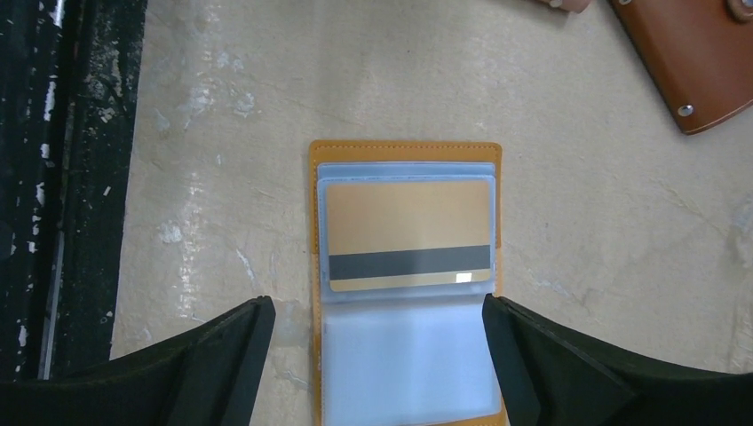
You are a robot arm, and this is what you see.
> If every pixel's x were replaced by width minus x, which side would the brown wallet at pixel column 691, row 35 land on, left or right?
left
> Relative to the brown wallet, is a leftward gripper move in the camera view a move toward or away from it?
away from
